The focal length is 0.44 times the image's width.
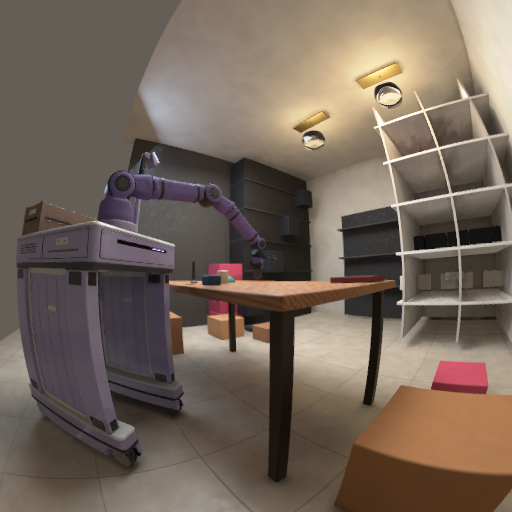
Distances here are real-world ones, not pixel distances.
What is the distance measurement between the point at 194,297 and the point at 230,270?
27.80 inches

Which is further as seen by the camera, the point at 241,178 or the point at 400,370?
the point at 241,178

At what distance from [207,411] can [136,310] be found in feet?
2.292

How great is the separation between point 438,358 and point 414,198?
2341 mm

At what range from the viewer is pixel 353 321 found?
3295 millimetres

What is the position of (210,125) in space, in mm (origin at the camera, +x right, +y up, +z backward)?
(-651, 1867, -2774)

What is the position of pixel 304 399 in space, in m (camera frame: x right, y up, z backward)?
(0.301, -0.889, -1.164)

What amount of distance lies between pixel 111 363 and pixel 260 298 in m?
1.187

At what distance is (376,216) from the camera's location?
333.0cm

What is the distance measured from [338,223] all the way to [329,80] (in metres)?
2.771

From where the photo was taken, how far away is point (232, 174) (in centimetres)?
383.7

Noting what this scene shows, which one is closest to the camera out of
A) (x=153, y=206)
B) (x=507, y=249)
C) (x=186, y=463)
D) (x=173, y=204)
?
(x=186, y=463)

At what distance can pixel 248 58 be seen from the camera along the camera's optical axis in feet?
5.307

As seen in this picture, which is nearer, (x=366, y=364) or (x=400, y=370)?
(x=400, y=370)

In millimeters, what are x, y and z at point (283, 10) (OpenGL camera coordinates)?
(228, 2034, -1024)

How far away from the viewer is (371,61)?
57.25 inches

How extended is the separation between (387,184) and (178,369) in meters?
4.065

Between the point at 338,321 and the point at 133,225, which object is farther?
the point at 338,321

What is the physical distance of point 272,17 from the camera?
1108 millimetres

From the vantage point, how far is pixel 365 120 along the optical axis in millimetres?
2489

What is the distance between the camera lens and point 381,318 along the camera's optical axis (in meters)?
1.019

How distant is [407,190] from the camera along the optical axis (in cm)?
237.9

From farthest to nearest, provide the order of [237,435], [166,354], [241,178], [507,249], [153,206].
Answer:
[241,178], [153,206], [507,249], [166,354], [237,435]
